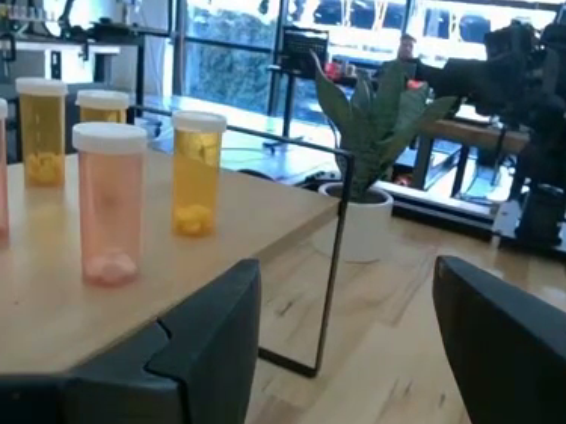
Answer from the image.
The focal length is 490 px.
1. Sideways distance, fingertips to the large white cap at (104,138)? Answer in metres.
Left 0.083 m.
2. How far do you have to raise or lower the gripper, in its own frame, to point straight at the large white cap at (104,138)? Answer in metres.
Up 0.014 m.
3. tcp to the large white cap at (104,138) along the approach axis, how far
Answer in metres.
Approx. 0.079 m.
